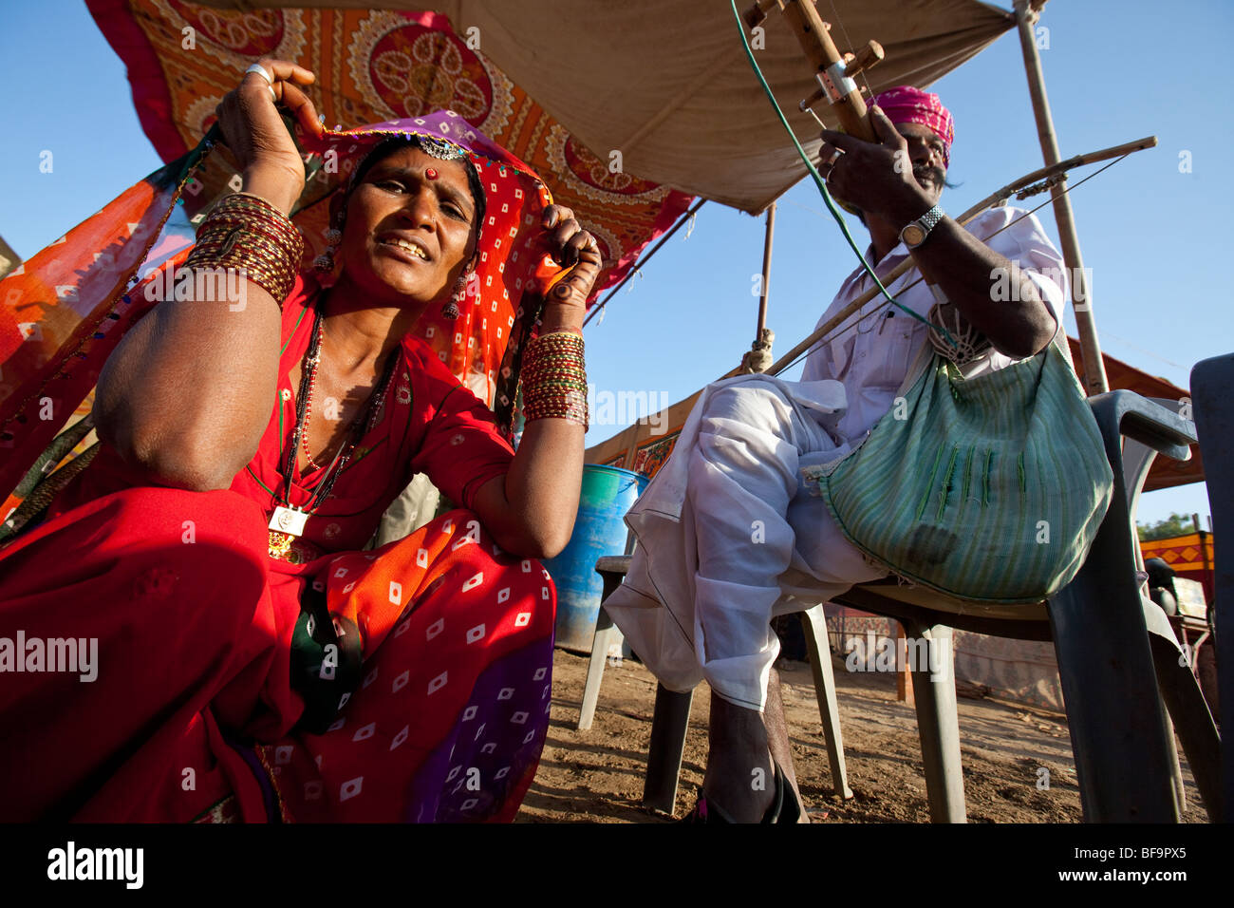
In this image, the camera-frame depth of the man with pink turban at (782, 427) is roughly 114.9 cm.
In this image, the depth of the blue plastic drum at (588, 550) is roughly 342.0 cm.
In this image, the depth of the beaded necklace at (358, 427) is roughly 120.5 cm.
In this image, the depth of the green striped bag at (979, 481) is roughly 97.2 cm.
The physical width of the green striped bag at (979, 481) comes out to 35.9 cm.
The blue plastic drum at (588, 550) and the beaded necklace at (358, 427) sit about 228.5 cm from each other.
